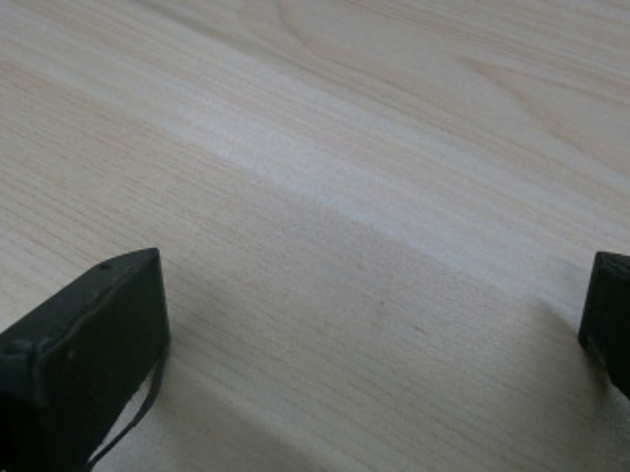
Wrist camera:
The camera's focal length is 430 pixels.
proximity winner the spot at pixel <176, 329> vs the spot at pixel <256, 59>: spot at pixel <176, 329>
closer one (the spot at pixel <195, 166>, the spot at pixel <272, 388>): spot at pixel <272, 388>
range to the spot at pixel <46, 81> (inches): 5.5
the spot at pixel <227, 390> distance from lens (inches): 3.7
distance from camera to the spot at pixel <530, 73> (inches): 5.2
the spot at pixel <195, 166> → the spot at pixel <530, 73> length (inches): 4.2
